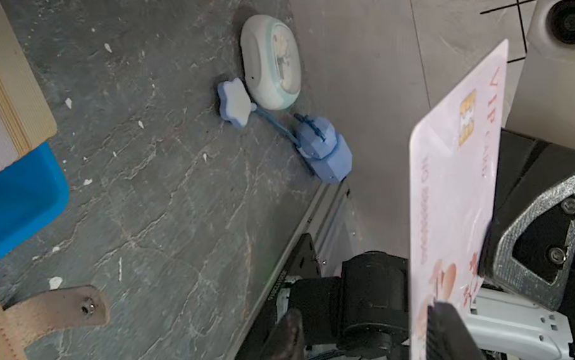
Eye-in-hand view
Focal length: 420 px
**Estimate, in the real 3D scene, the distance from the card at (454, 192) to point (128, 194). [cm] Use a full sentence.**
The straight-line distance between the card at (454, 192) and point (128, 194) is 27.1 centimetres.

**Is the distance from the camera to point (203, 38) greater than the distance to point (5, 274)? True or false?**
true

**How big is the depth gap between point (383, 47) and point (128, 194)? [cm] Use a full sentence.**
With point (128, 194) set to zero depth, point (383, 47) sits at 32.4 centimetres.

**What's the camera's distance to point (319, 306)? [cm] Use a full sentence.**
Point (319, 306) is at a depth of 47.1 centimetres.

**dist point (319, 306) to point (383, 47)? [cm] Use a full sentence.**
The distance separating point (319, 306) and point (383, 47) is roughly 38.5 centimetres.

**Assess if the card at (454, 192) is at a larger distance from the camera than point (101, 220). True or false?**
false

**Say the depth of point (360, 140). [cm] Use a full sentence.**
From the lens, point (360, 140) is about 73.6 centimetres away.

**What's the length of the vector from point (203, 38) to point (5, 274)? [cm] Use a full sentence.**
Going straight from point (203, 38) to point (5, 274) covers 24.0 centimetres.

